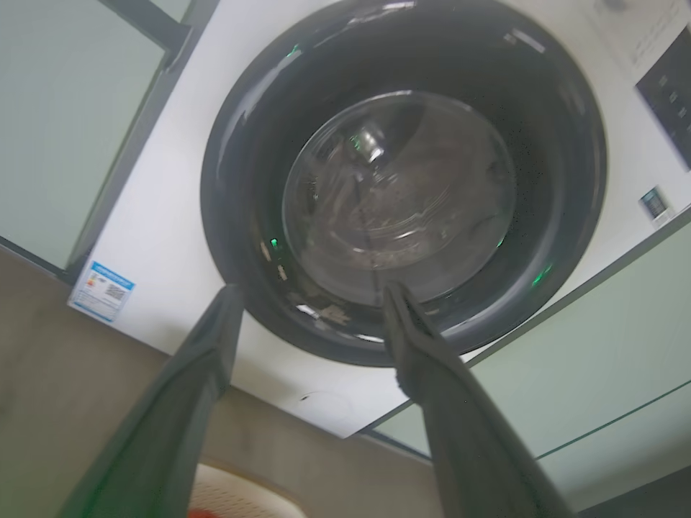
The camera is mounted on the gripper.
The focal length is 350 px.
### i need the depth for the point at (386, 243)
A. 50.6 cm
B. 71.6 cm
A

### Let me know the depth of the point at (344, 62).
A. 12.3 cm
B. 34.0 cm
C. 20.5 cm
B

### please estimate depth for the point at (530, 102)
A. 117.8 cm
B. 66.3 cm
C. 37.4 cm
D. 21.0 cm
C

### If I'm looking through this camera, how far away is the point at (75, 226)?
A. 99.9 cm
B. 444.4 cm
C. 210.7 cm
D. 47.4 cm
D

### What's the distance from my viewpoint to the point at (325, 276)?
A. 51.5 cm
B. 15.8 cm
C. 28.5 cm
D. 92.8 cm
A

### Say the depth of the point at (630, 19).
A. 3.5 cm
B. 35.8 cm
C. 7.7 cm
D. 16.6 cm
B

